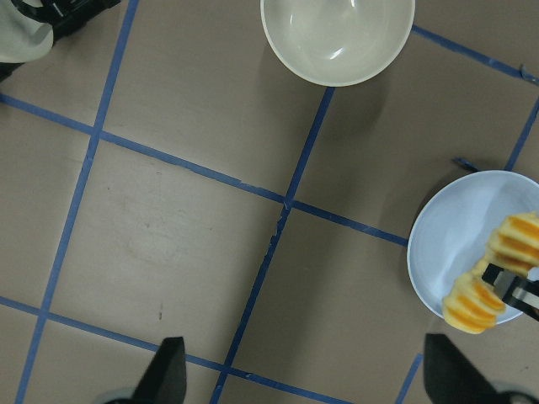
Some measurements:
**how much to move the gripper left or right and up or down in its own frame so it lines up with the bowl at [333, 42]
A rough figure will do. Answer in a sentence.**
You'd move 0.06 m to the right and 0.21 m up.

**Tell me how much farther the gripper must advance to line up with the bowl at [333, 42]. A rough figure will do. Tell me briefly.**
0.31 m.

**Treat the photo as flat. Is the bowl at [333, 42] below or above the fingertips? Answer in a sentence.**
In the photo, the bowl at [333, 42] is above the fingertips.

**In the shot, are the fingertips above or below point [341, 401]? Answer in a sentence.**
The fingertips appear above point [341, 401] in the shot.

